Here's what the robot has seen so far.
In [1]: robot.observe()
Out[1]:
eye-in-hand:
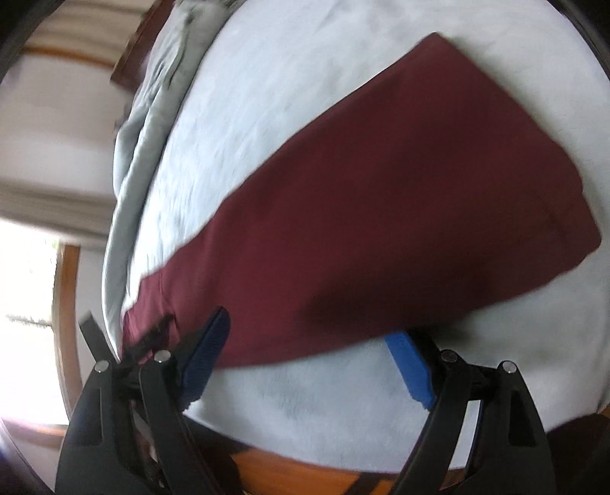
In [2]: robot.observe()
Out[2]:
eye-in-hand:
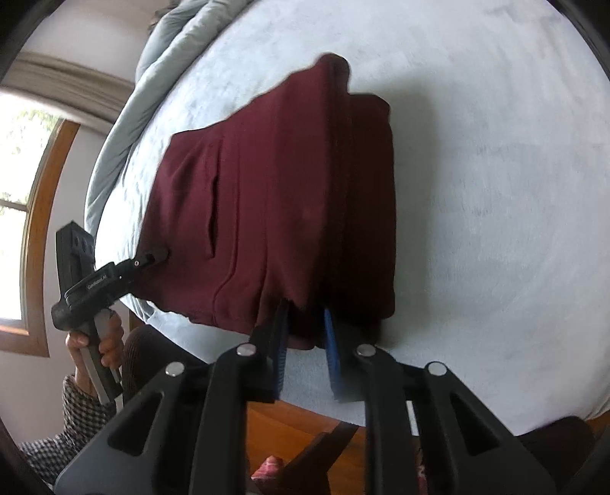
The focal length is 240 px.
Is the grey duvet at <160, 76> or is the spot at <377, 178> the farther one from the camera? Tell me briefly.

The grey duvet at <160, 76> is farther.

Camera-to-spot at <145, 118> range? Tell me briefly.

0.564m.

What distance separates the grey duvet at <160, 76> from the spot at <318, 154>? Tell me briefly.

Looks like 0.804m.

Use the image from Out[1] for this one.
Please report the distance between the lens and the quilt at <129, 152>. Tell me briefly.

0.842m from the camera.

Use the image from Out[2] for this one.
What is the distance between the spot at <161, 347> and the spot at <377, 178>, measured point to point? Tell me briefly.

The distance is about 0.373m.

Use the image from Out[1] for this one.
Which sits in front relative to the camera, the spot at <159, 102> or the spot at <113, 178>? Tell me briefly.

The spot at <159, 102> is nearer.

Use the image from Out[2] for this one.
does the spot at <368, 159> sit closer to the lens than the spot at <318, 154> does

no

